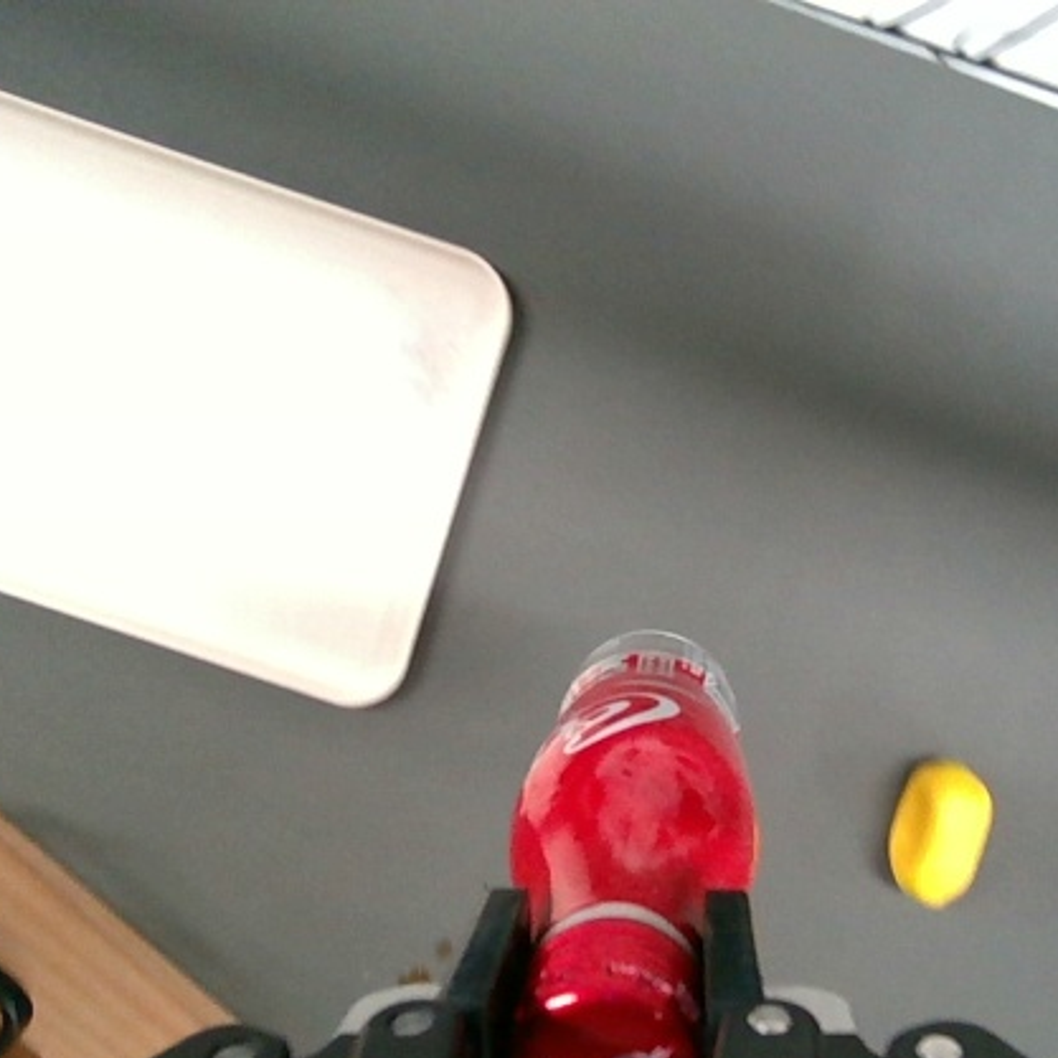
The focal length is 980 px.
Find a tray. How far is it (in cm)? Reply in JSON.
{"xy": [163, 399], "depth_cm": 55.6}
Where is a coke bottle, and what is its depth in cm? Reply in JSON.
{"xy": [633, 825], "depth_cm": 16.7}
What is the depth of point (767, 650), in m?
0.573
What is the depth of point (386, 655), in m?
0.575
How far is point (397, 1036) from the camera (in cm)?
10.8
